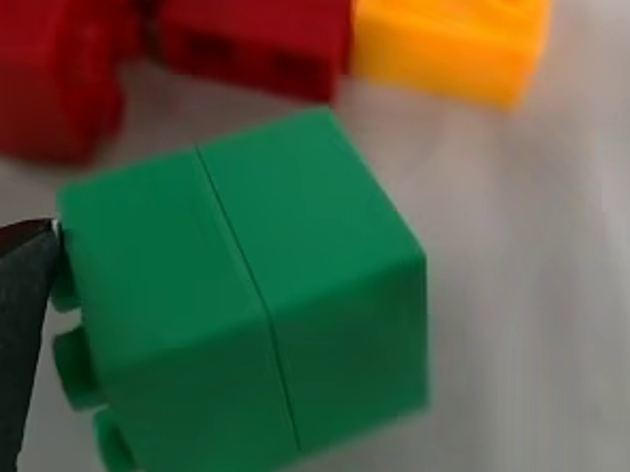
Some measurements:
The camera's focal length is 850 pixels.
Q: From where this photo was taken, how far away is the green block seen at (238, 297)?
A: approximately 9.5 cm
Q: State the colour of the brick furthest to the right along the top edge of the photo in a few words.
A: bright yellow-orange
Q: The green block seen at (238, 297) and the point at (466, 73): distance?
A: approximately 7.3 cm
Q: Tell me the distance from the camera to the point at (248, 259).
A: approximately 9.7 cm
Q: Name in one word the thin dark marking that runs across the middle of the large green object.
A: line
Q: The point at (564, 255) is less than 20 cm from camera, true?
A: yes
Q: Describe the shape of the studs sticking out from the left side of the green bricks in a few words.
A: short round cylinders
